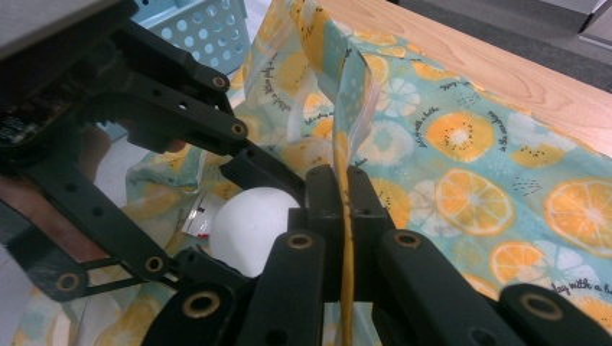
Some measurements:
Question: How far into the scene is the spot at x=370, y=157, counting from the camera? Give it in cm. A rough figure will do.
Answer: 24

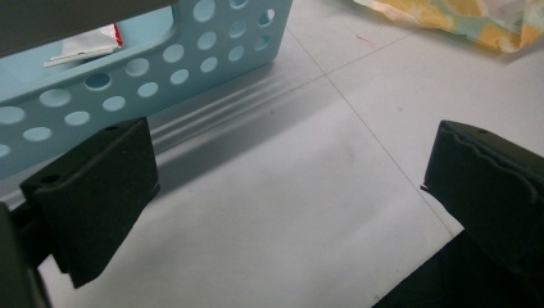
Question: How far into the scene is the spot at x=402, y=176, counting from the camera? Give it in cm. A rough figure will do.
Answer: 15

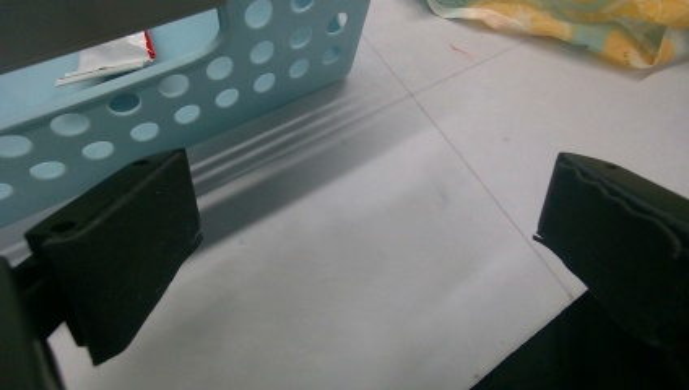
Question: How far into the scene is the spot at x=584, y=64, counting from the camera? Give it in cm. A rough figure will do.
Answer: 19

